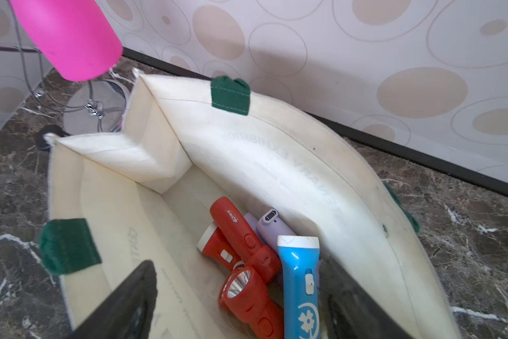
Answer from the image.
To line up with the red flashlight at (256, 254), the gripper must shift right.
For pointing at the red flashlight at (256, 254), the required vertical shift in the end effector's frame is down.
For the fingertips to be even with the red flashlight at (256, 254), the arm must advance 13.1 cm.
